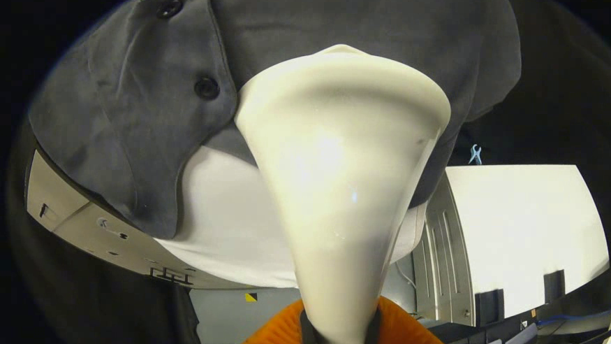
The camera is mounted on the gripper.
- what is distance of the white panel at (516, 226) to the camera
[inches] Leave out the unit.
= 12.8
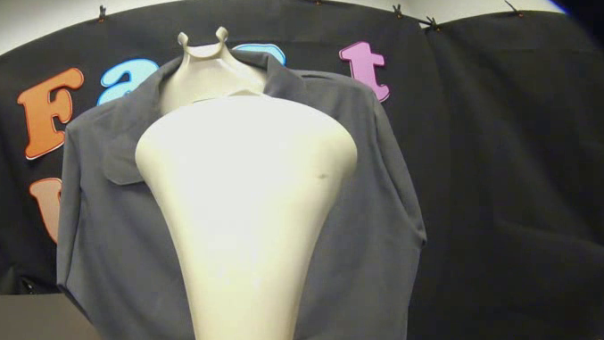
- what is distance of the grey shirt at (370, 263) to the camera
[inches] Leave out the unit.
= 13.5
